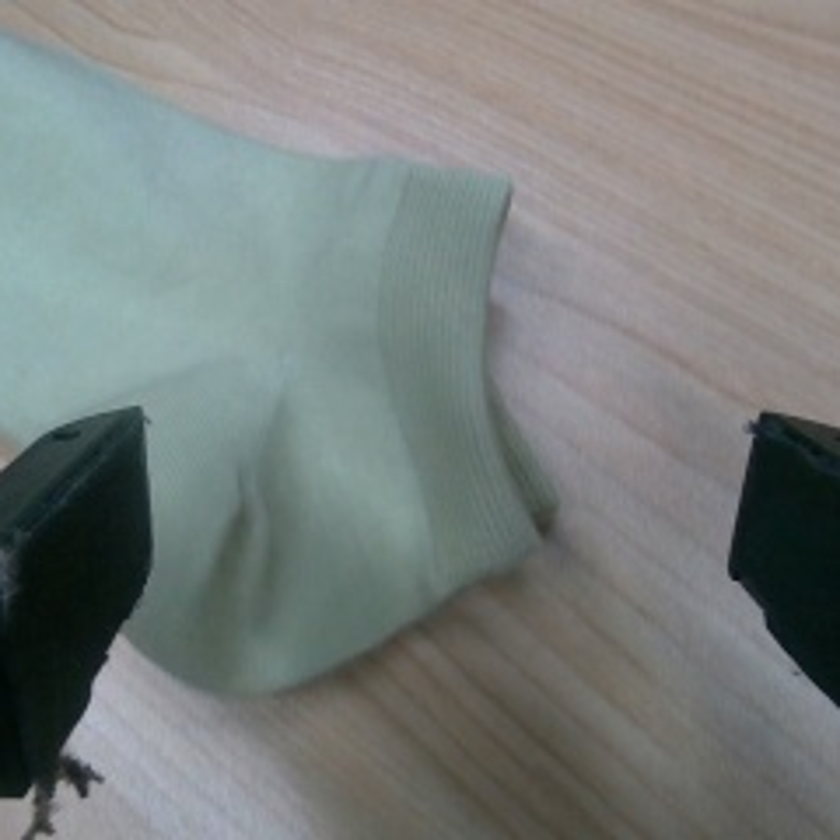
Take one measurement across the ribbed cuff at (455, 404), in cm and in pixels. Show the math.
Actual size ~ 6.8 cm
Endpoints: (437, 170), (469, 579)
Size in the image = sqrt((469 - 437)**2 + (579 - 170)**2) = 410 px
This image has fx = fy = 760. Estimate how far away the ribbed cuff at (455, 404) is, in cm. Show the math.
Depth = focal length * actual size / size in the image = 760 * 6.8 / 410 = 12.6 cm
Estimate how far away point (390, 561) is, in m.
0.12
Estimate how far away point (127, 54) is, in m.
0.18
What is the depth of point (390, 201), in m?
0.13
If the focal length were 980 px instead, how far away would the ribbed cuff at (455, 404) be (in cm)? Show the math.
Depth = focal length * actual size / size in the image = 980 * 6.8 / 410 = 16.3 cm
